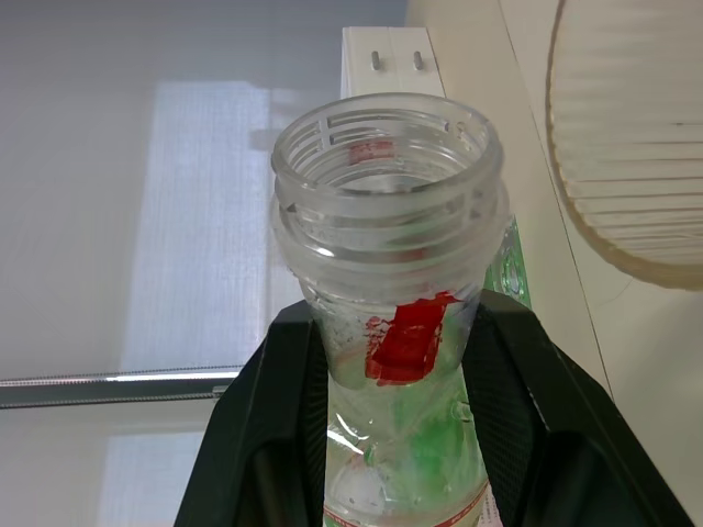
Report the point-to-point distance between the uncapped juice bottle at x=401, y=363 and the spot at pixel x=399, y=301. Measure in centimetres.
roughly 1.4 cm
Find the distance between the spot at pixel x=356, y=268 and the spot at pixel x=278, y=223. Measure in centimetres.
roughly 1.6 cm
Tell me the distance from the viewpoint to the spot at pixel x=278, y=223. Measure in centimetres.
roughly 6.9 cm
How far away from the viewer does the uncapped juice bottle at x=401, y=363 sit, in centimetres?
roughly 7.3 cm
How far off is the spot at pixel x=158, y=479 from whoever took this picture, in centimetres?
roughly 67.2 cm
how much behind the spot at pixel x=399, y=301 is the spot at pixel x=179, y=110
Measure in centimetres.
roughly 81.7 cm
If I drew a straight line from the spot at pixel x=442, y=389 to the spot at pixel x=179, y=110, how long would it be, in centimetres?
roughly 94.2 cm
